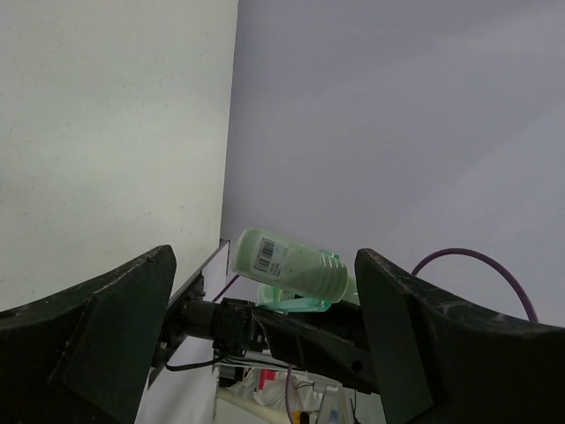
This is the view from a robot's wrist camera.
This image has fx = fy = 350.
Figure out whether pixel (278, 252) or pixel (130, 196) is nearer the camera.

pixel (278, 252)

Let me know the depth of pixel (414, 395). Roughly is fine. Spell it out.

eight centimetres

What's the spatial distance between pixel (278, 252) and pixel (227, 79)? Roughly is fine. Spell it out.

sixty-one centimetres

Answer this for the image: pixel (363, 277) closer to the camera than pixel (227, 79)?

yes

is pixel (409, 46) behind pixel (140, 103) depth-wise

yes

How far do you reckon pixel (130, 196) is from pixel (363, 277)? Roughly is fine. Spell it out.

thirty-two centimetres

